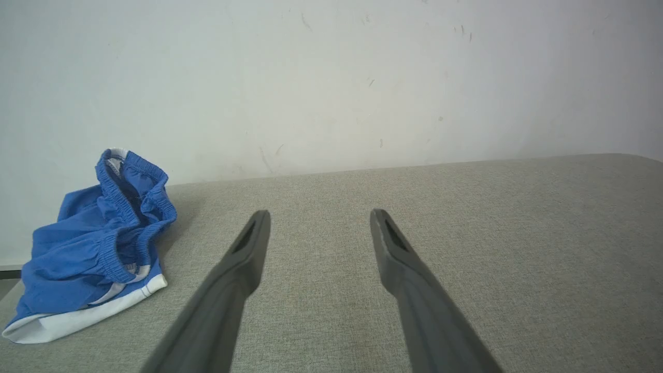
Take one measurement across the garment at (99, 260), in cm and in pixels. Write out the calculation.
True size ≈ 20.3 cm
Opposite edges: (77, 330), (133, 152)
Size in pixels = √((133 − 77)² + (330 − 152)²) = 187 px
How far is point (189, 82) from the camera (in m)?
0.478
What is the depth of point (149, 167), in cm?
32.8
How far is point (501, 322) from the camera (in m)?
0.207
